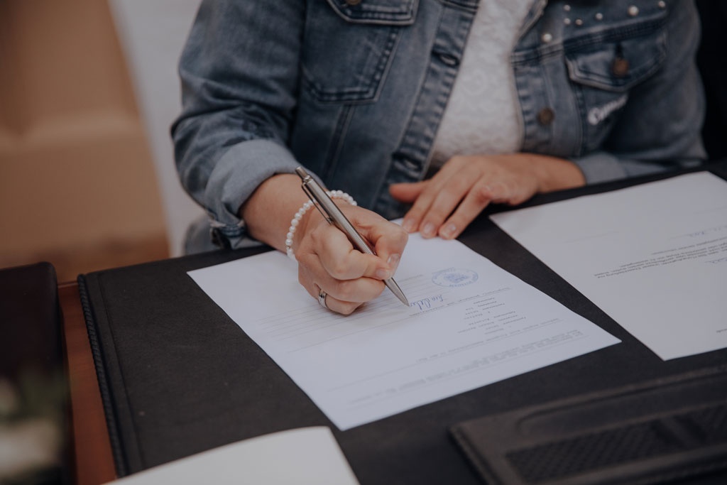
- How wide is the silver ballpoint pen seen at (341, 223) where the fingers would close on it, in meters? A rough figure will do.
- 0.01 m
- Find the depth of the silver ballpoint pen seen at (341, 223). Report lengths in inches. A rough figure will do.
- 29 in
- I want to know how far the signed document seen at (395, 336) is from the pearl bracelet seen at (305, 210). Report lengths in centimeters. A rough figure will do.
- 15 cm
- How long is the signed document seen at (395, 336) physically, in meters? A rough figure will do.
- 0.32 m
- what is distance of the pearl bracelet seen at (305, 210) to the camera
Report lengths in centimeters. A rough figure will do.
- 80 cm
